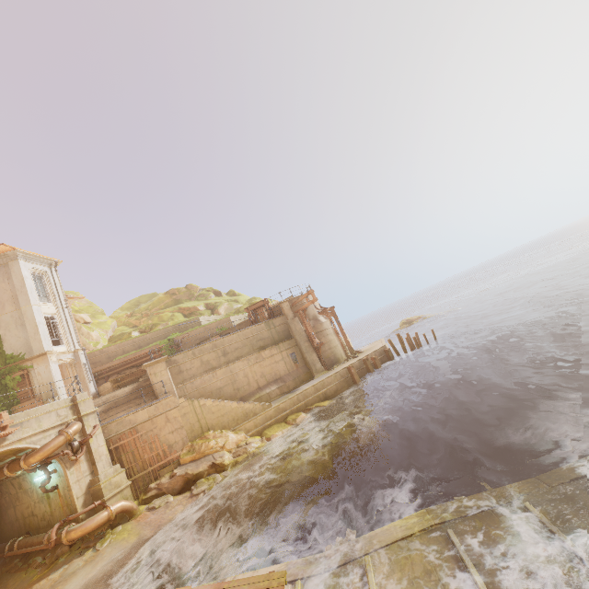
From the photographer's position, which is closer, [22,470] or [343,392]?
[22,470]

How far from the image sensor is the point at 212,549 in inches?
405

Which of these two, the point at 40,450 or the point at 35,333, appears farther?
the point at 35,333

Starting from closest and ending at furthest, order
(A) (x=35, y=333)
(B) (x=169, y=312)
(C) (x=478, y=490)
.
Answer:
1. (C) (x=478, y=490)
2. (A) (x=35, y=333)
3. (B) (x=169, y=312)

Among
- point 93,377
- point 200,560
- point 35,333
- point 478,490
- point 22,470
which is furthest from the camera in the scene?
point 93,377

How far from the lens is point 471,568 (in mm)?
4969

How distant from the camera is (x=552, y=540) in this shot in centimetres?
499

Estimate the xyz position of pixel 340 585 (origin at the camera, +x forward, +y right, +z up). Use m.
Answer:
(5.72, 0.90, -5.66)

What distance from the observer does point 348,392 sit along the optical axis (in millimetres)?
22406

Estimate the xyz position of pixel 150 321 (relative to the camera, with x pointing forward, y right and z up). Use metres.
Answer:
(37.38, -18.28, -3.45)

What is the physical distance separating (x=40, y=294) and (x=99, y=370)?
7.80 m

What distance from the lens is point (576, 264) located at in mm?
40250

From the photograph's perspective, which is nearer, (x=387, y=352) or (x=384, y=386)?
(x=384, y=386)

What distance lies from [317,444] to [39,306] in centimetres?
2347

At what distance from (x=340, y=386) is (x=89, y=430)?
51.4 ft

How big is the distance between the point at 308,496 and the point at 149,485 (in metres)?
9.29

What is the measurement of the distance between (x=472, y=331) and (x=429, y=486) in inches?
885

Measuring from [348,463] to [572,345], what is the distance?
12.7 metres

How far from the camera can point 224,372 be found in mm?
21625

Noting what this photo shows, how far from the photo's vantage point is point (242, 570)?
28.3ft

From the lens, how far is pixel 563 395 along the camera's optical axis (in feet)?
35.2

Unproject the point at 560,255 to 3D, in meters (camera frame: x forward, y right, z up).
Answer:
(63.47, 57.22, 8.43)

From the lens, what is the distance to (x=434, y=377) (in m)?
19.1
